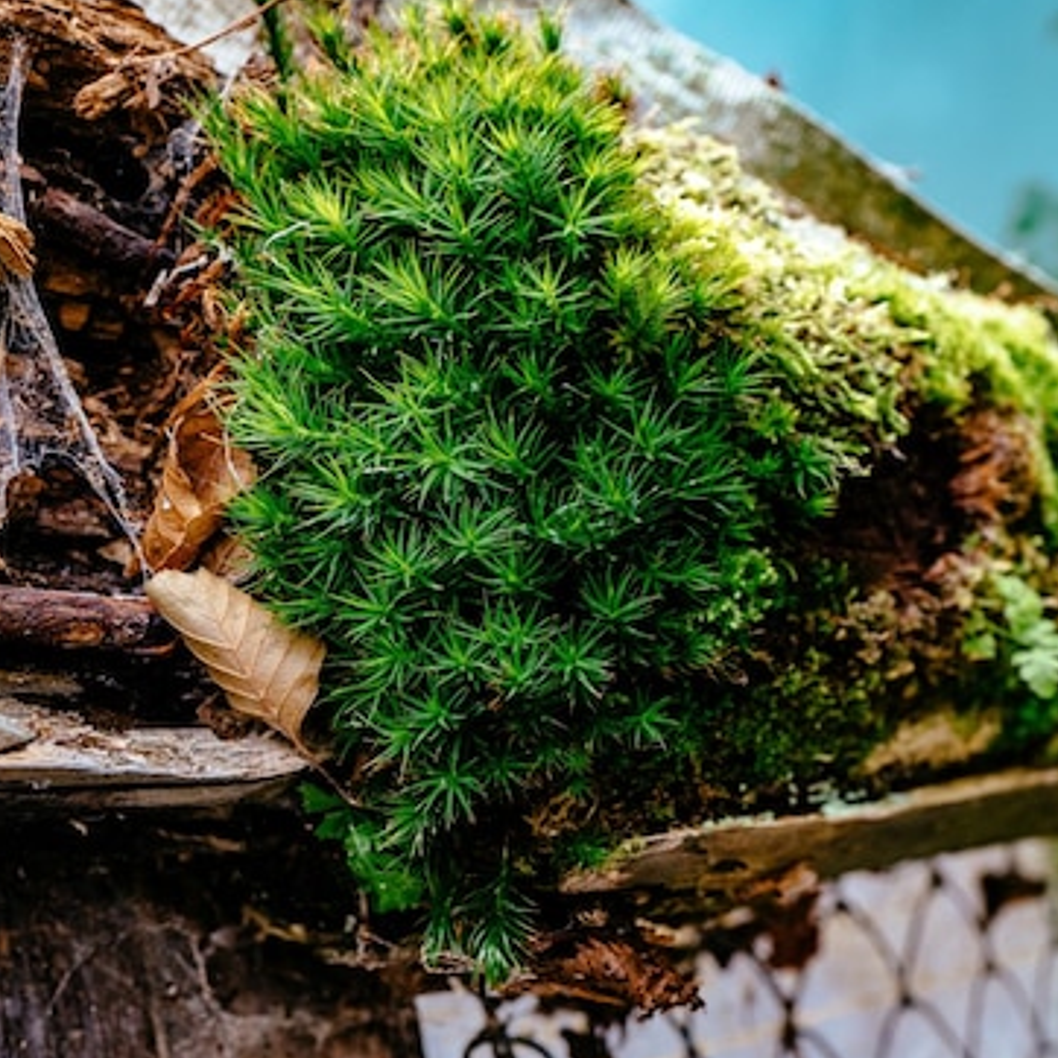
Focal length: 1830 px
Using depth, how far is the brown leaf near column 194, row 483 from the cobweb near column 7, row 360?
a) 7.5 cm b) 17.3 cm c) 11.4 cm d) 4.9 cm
d)
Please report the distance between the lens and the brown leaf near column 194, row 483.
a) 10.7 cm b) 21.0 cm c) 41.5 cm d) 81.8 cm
c)
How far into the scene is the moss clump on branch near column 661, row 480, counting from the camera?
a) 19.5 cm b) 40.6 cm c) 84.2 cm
b)
